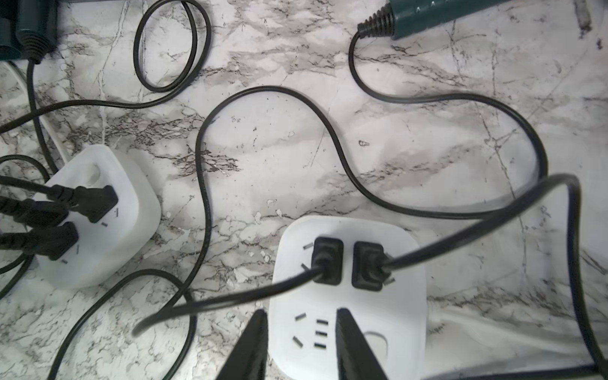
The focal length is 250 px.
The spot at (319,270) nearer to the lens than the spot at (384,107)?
Yes
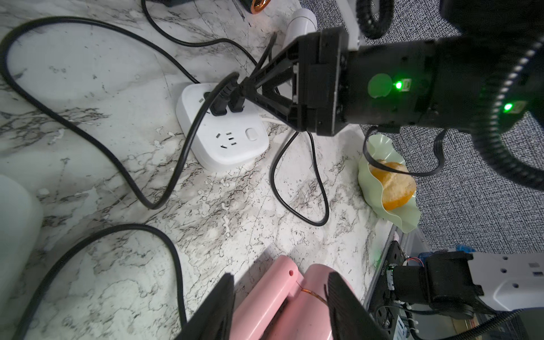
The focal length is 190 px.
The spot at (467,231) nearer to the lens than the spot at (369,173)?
No
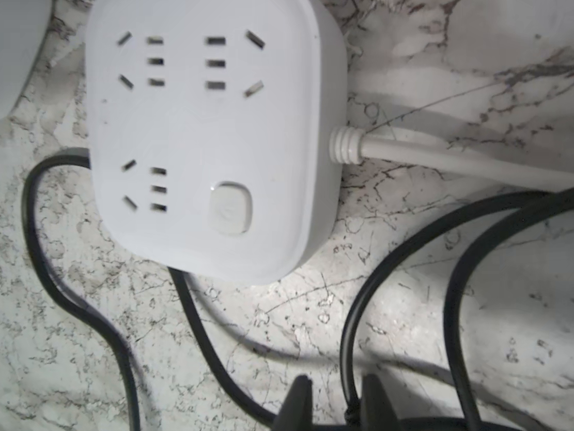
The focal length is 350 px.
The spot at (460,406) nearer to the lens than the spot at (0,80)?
Yes
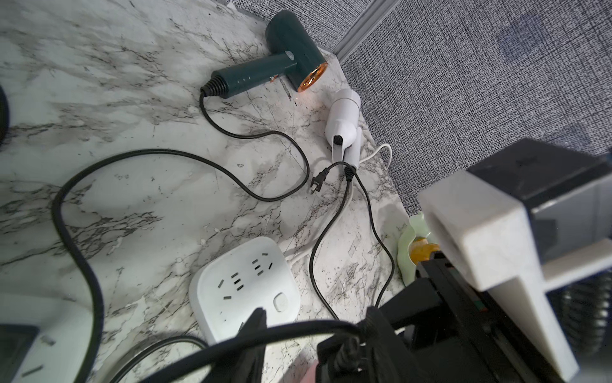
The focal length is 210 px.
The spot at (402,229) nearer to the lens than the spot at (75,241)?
No
